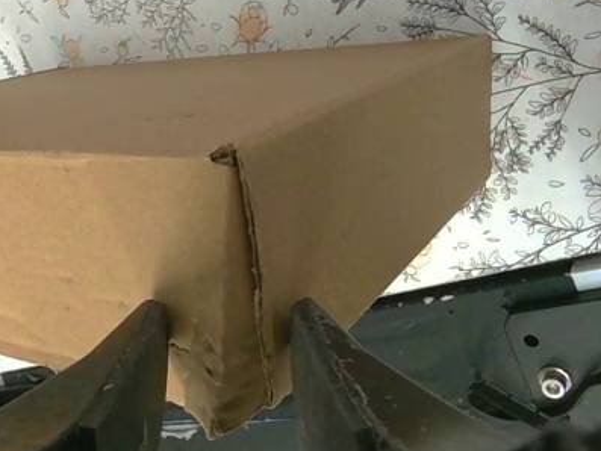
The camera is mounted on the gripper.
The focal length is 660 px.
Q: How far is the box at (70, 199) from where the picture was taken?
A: Somewhere near 153 mm.
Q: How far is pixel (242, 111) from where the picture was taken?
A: Somewhere near 166 mm.
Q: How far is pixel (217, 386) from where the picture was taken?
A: Somewhere near 137 mm.
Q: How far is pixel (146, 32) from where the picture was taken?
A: Somewhere near 355 mm.
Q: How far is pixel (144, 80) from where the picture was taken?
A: Somewhere near 260 mm.
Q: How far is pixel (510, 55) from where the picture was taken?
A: Somewhere near 270 mm.
